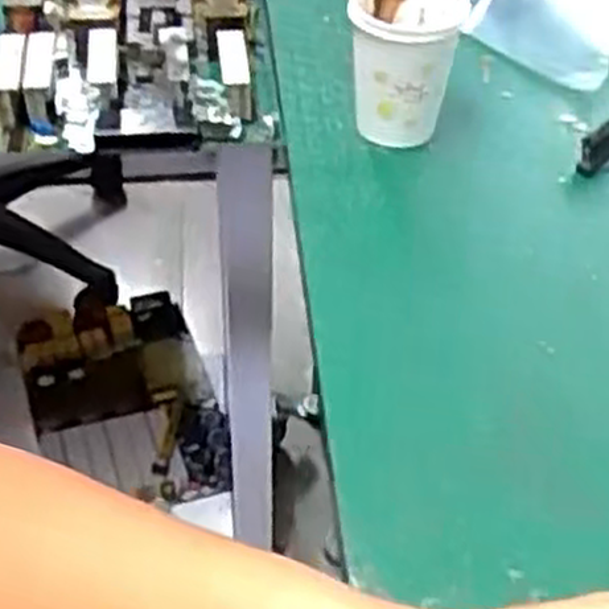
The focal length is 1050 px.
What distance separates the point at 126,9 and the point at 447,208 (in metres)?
0.294

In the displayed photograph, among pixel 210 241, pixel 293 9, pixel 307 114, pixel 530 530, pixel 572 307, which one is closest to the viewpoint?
pixel 530 530

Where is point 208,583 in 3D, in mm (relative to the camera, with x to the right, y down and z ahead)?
(-32, 92, 342)

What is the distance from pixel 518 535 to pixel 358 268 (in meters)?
0.198

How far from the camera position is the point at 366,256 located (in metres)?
0.621

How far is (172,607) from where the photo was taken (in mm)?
339

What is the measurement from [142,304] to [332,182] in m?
0.779

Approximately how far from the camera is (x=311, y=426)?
1.476m

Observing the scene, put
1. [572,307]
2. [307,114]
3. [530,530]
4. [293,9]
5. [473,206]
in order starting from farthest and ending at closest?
[293,9] → [307,114] → [473,206] → [572,307] → [530,530]

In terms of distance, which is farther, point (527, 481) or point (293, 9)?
point (293, 9)

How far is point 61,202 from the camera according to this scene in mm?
1885

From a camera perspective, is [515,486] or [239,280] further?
[239,280]

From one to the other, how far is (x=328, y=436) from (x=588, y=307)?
0.177m

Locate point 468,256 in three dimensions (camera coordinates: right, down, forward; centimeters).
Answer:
(9.7, -2.8, 62.2)

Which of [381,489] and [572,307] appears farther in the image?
[572,307]

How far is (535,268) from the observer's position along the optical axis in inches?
24.29

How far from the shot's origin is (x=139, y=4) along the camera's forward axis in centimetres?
79.0

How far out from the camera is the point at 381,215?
0.645 m

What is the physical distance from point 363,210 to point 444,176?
6.9 cm

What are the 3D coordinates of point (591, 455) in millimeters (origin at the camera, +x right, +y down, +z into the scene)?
(144, 75, 518)

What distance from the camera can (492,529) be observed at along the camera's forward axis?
482mm

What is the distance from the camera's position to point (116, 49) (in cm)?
72.8

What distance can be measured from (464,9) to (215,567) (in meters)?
0.455
